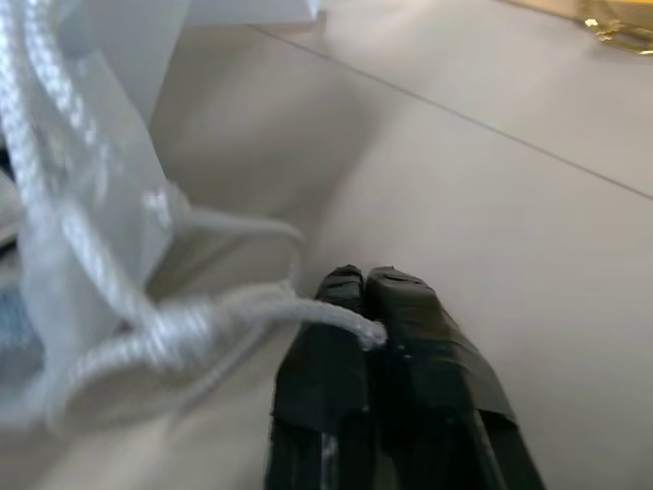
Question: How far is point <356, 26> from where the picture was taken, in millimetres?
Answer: 207 mm

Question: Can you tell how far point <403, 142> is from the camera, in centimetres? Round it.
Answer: 15 cm

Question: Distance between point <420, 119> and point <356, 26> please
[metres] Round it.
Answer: 0.08 m

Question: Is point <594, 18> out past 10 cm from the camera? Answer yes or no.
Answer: yes

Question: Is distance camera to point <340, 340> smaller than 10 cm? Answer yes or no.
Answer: yes

